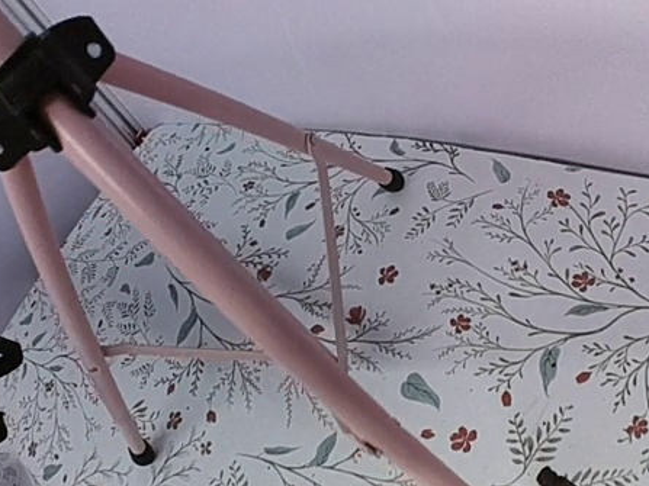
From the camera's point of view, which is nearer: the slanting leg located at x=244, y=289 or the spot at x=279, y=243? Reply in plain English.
The slanting leg located at x=244, y=289 is closer to the camera.
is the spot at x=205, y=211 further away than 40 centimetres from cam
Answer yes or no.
Yes.
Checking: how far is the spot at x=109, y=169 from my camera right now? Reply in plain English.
Close to 13.0 centimetres.
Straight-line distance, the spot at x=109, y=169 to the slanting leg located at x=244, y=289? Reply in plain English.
Somewhere around 5.3 centimetres.
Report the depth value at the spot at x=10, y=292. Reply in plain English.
The depth is 66.7 centimetres.
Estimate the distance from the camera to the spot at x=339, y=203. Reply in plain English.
The spot at x=339, y=203 sits about 44.8 centimetres away.
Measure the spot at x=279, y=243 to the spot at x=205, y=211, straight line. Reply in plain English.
Roughly 12.5 centimetres.
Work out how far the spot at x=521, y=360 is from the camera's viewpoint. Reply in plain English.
The depth is 29.2 centimetres.
